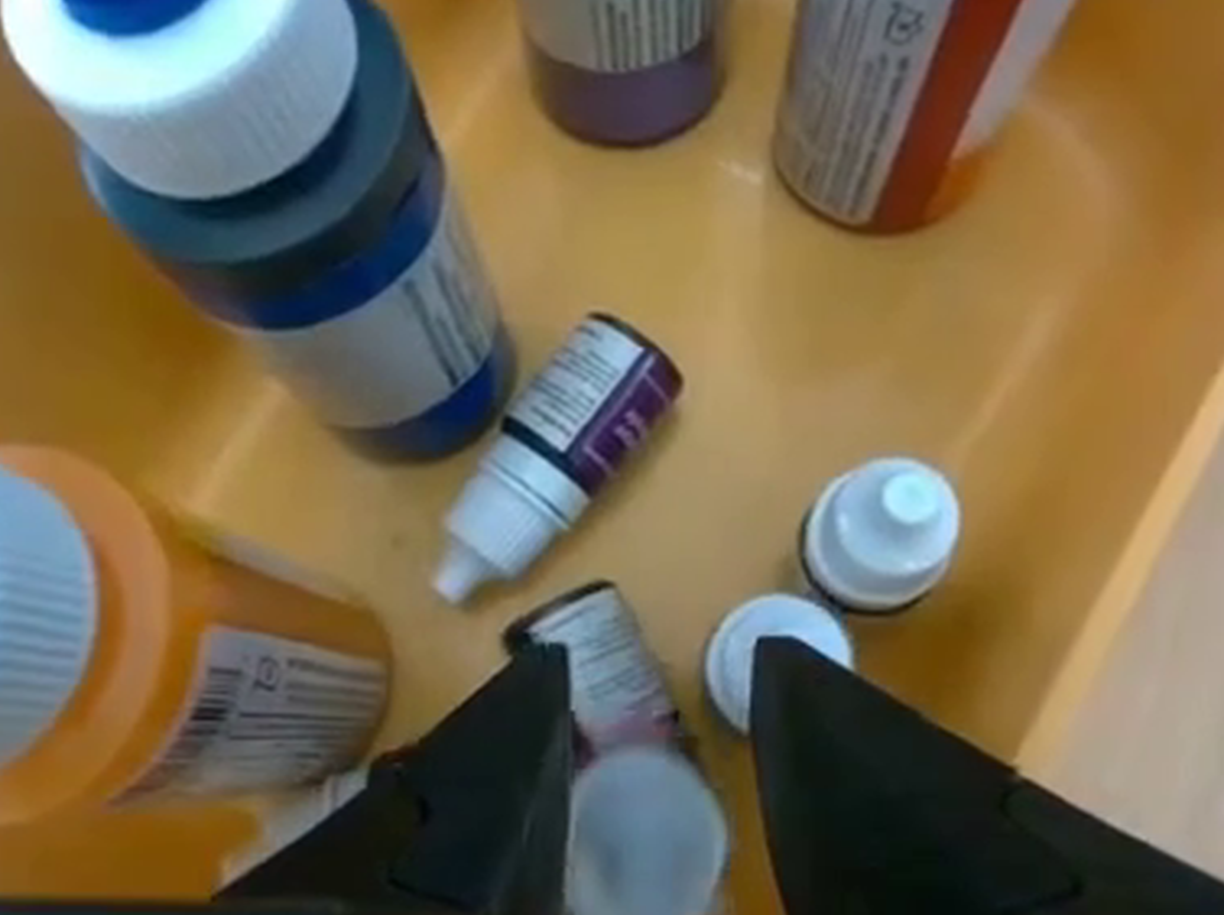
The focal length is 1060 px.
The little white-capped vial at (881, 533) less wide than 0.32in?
No.
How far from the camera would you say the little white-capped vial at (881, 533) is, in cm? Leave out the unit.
12.3
